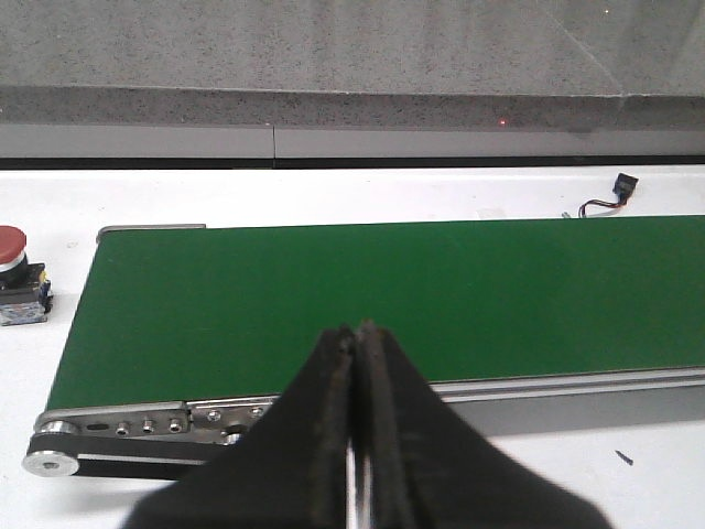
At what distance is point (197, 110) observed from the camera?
53.8 centimetres

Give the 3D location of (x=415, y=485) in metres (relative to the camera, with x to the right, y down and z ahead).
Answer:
(0.007, 0.029, 0.064)

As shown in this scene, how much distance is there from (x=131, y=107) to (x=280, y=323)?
0.993 feet

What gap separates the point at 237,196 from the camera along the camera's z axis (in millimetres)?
558

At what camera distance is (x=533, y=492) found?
0.063m

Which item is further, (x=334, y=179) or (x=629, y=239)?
(x=334, y=179)

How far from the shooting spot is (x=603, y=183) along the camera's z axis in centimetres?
62.4

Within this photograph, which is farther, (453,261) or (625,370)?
(453,261)

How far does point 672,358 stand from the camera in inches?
13.98

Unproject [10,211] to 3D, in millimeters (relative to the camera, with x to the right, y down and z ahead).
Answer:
(-325, -28, 517)

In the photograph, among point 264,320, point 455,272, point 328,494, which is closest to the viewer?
point 328,494

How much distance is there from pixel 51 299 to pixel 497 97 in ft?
1.502

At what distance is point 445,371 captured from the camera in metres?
0.336

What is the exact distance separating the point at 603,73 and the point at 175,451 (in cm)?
58.5

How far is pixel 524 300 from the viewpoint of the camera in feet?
1.263

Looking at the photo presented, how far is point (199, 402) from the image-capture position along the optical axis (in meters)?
0.310

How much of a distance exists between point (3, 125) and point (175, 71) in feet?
0.570

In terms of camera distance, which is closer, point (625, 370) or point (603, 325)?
point (625, 370)

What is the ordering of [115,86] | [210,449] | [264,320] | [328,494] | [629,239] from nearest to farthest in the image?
[328,494], [210,449], [264,320], [629,239], [115,86]

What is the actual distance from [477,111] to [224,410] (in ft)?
1.330

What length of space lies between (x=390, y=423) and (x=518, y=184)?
56.9cm

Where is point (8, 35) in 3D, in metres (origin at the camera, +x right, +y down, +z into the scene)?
(-0.366, -0.217, 0.576)

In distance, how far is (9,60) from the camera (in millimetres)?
537
